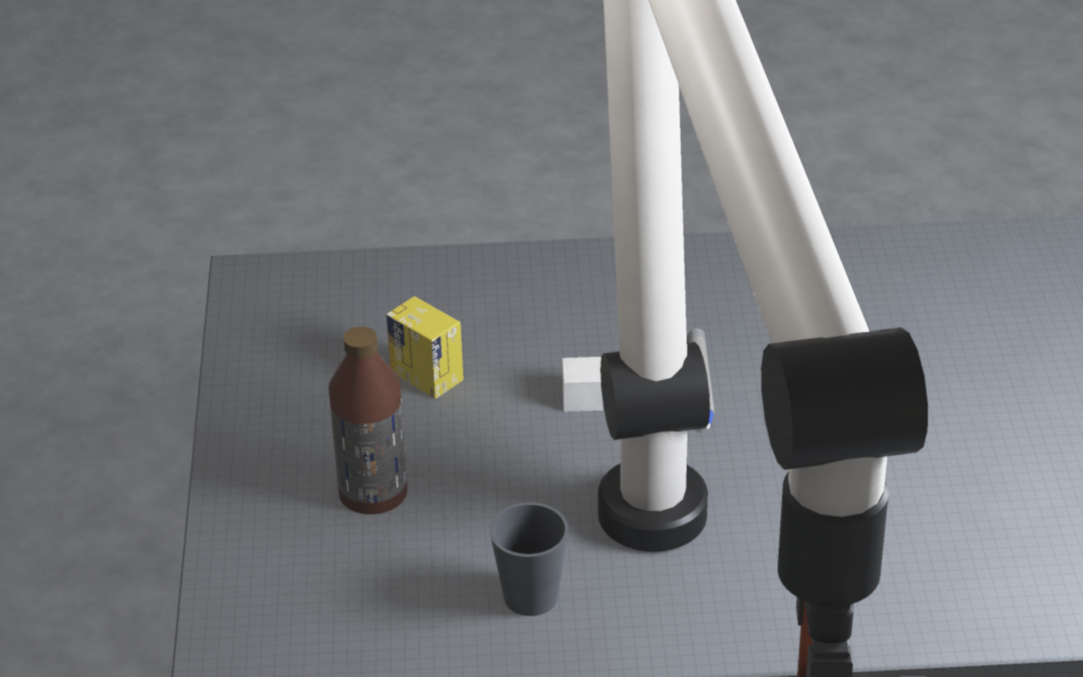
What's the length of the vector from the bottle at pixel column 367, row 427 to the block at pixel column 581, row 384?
The distance of the bottle at pixel column 367, row 427 from the block at pixel column 581, row 384 is about 0.25 m.
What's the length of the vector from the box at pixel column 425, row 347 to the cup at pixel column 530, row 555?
The distance of the box at pixel column 425, row 347 from the cup at pixel column 530, row 555 is about 0.34 m.
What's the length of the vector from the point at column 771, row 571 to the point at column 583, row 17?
The distance of the point at column 771, row 571 from the point at column 583, row 17 is about 2.24 m.
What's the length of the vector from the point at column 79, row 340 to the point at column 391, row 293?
The distance of the point at column 79, row 340 from the point at column 391, row 293 is about 1.18 m.
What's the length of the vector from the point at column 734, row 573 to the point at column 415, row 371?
The distance of the point at column 734, row 573 from the point at column 415, row 371 is about 0.40 m.
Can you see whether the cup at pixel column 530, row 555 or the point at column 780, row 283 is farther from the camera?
Of the two, the cup at pixel column 530, row 555 and the point at column 780, row 283, the farther is the cup at pixel column 530, row 555.
